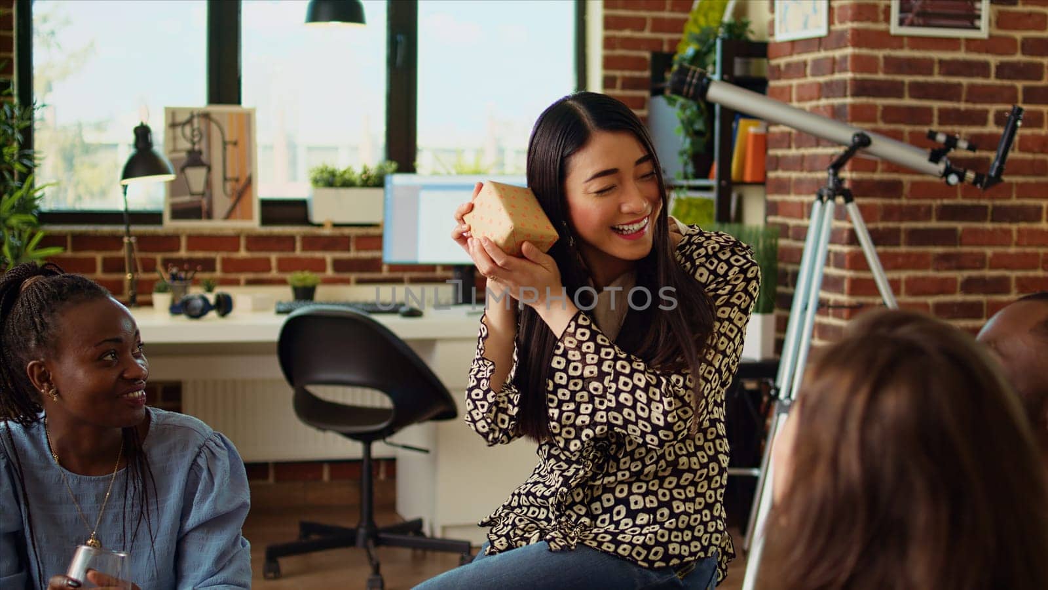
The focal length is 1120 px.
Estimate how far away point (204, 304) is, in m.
3.576
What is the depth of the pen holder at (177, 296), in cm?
375.8
